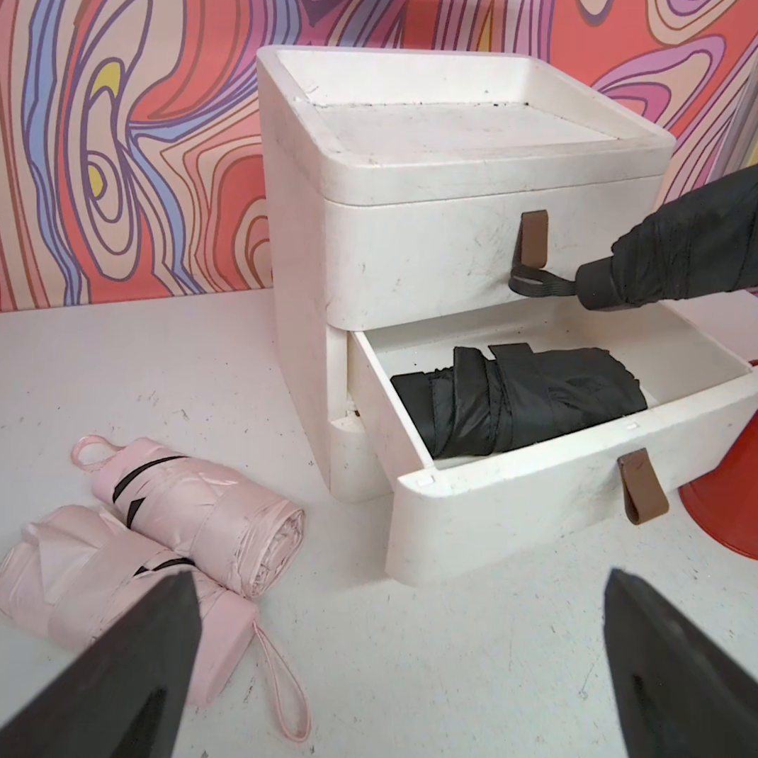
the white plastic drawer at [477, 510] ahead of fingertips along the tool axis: 4.3 inches
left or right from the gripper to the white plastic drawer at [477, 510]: right
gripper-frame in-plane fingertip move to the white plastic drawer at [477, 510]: 1.5 inches to the right; 3.5 inches down
